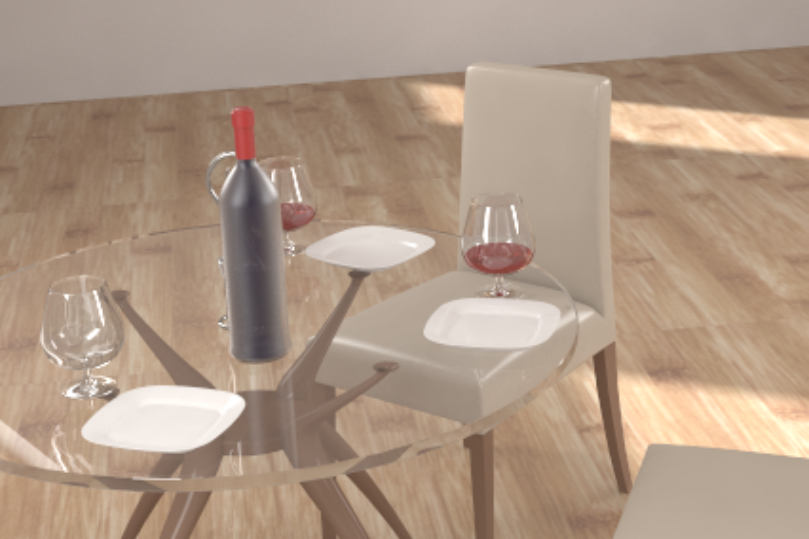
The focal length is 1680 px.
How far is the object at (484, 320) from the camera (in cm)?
292.9
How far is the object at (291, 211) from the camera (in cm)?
339.1
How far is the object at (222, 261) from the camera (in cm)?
298.4
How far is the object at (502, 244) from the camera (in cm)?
309.2
